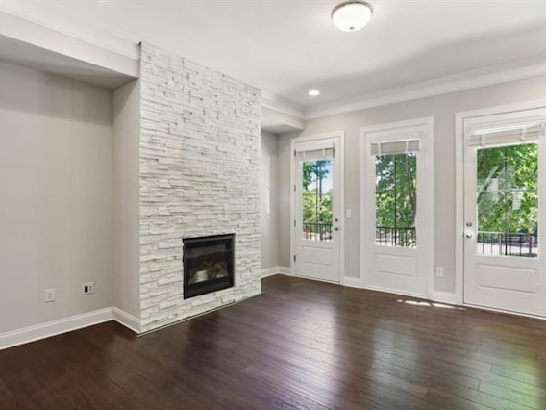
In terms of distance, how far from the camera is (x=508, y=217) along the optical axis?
3.55 meters

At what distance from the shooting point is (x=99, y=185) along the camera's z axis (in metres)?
3.44

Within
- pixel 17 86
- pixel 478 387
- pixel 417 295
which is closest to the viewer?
pixel 478 387

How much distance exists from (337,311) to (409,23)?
305 cm

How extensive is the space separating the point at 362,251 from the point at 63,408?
3820 millimetres

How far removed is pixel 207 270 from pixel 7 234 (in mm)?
1936

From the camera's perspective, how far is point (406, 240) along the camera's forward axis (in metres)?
4.29

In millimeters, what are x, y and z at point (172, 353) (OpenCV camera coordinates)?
(-857, 1272, 2676)

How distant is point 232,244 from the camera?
4.11m

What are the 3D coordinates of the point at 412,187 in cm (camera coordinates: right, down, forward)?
(194, -25, 424)

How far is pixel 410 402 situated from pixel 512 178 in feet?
9.67

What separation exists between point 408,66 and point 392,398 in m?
3.39

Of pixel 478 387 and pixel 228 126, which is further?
pixel 228 126

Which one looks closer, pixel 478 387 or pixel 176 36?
pixel 478 387

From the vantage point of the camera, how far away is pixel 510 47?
10.3 feet

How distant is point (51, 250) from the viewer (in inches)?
122

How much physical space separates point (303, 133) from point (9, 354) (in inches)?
180

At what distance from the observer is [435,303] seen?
3898 mm

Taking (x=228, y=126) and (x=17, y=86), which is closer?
(x=17, y=86)

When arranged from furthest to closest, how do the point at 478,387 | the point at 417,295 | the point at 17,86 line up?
the point at 417,295 → the point at 17,86 → the point at 478,387

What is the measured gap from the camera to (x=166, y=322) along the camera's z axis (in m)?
3.33

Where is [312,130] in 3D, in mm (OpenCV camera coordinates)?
(682, -1260, 5225)

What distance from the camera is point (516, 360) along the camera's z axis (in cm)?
246
